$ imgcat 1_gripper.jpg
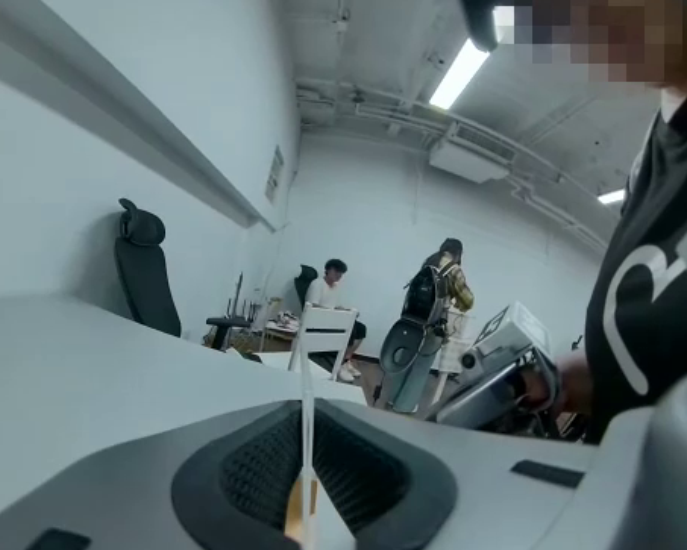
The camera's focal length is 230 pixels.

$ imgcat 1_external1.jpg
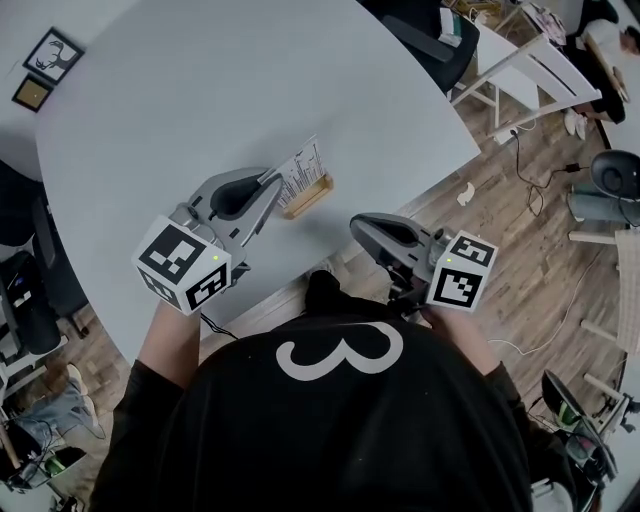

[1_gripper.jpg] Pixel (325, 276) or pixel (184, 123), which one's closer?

Pixel (184, 123).

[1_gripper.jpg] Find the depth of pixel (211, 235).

1.42 m.

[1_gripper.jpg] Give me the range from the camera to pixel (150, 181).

0.76 m.

